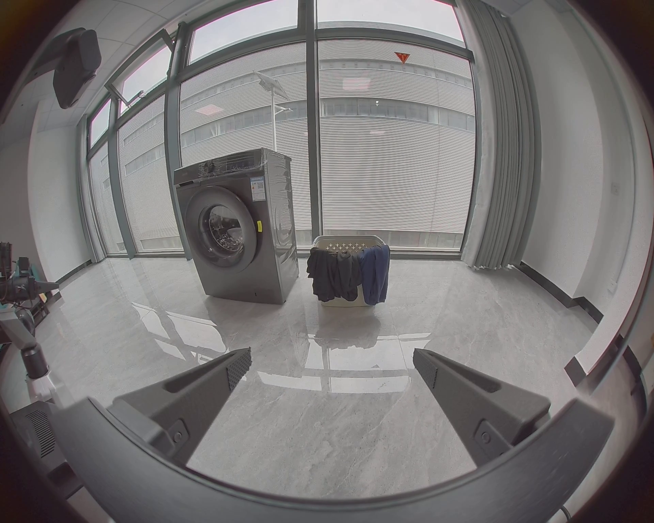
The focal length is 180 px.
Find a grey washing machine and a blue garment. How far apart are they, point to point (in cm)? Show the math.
Grey washing machine: at (235, 199), depth ≈ 72.2 cm
Blue garment: at (373, 258), depth ≈ 81.6 cm
Offset in the image plane ≈ 68.8 cm
Depth offset = 81.6 − 72.2 = 9.4 cm
Straight-line distance = √(offset in the image plane² + depth offset²) = √(68.8² + 9.4²) = 69.4 cm
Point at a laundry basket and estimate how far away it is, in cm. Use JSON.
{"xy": [355, 244], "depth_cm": 107.4}
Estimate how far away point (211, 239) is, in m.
0.922
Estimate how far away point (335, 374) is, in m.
0.617
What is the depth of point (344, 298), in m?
0.886
